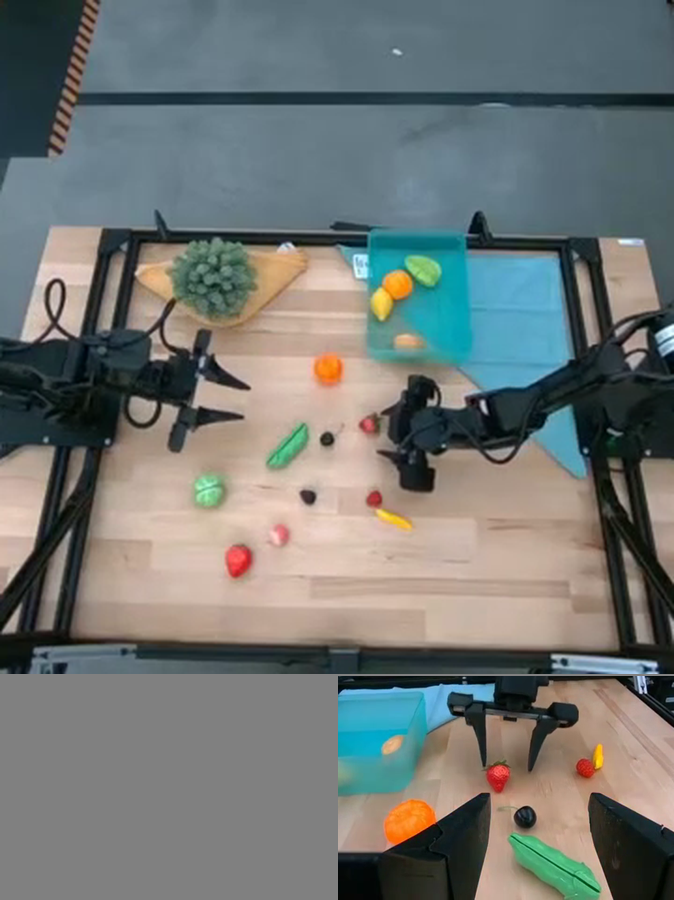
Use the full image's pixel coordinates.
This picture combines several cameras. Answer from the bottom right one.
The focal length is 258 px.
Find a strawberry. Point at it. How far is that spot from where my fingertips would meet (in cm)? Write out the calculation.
Where the fingertips would meet: pixel (541, 804), depth ≈ 11.0 cm
Strawberry: pixel (497, 776), depth ≈ 33.2 cm
Forward = object depth - fingertip depth = 33.2 - 11.0 = 22.2 cm
Right of the fingertips ≈ -3.6 cm
Down from the fingertips ≈ 0.3 cm
Total distance = √(forward² + right² + down²) = √(22.2² + (-3.6)² + 0.3²) = 22.5 cm
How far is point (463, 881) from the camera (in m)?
0.07
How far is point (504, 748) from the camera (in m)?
0.42
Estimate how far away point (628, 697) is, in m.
0.59
